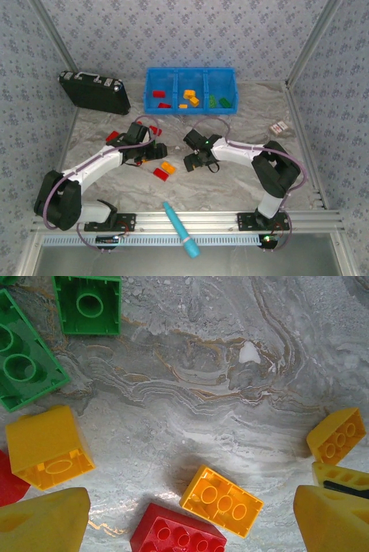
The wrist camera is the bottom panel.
Seen from the camera, of the red lego at (175, 534) and pixel (289, 501) the further one is pixel (289, 501).
Of pixel (276, 393) and the orange lego at (221, 500), the one nearer the lens is the orange lego at (221, 500).
In this image, the depth of pixel (108, 416) is roughly 14.7cm.
Of pixel (331, 392) and pixel (242, 436), the one with the larger depth is pixel (331, 392).
The image puts pixel (11, 526) at a depth of 7.2cm.
The estimated distance from the red lego at (175, 534) to the orange lego at (221, 500) is 4.0cm.
The distance from the camera to pixel (282, 448) comes out to 20.9cm.
